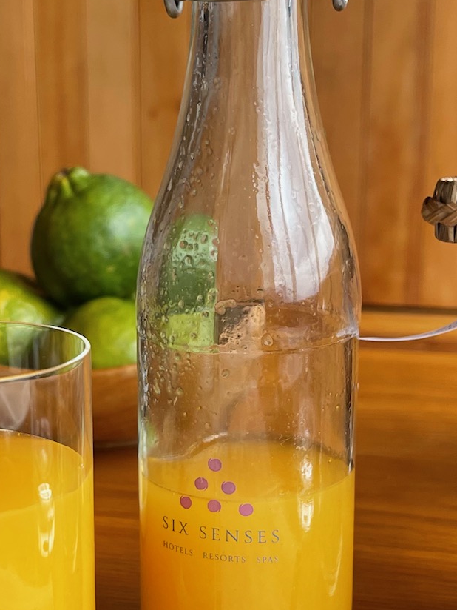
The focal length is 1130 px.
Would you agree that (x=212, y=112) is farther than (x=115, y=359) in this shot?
No

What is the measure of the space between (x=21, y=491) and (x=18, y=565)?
2cm

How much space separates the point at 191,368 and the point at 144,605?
11 centimetres

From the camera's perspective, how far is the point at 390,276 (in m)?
1.63

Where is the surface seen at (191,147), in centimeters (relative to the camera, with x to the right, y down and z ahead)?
(-2, -7, 49)

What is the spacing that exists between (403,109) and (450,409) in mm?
744

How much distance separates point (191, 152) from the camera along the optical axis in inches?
19.5

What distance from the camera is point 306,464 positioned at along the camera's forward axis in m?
0.48

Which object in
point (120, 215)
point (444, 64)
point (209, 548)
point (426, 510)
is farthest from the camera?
point (444, 64)

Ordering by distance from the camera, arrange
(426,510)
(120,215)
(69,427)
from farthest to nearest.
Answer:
1. (120,215)
2. (426,510)
3. (69,427)

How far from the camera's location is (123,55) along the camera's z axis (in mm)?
1622

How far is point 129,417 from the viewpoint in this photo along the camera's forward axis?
30.9 inches

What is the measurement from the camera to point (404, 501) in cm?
72

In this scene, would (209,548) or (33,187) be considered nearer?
(209,548)

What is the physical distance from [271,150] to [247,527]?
0.16m

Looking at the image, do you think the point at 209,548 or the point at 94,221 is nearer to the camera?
the point at 209,548

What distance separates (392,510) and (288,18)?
0.36 m

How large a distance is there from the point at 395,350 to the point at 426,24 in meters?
0.58

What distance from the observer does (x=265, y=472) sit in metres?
0.47

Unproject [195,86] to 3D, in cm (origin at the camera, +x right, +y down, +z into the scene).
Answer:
(-1, -9, 48)

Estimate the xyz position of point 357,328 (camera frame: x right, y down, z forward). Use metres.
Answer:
(0.06, 0.01, 0.52)

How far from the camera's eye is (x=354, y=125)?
1.60 meters

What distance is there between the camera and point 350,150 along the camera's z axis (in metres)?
1.61
